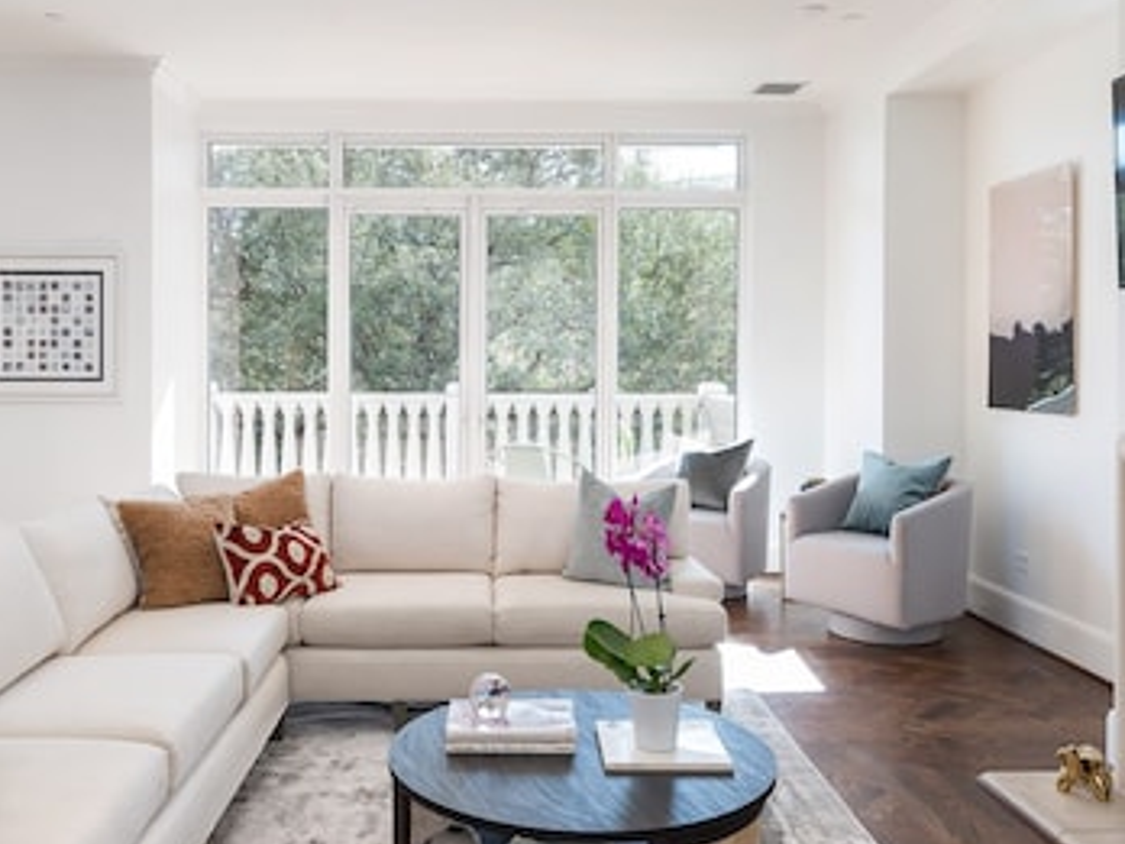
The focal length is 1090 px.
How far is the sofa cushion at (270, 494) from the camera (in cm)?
402.1
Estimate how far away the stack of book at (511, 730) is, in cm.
252.5
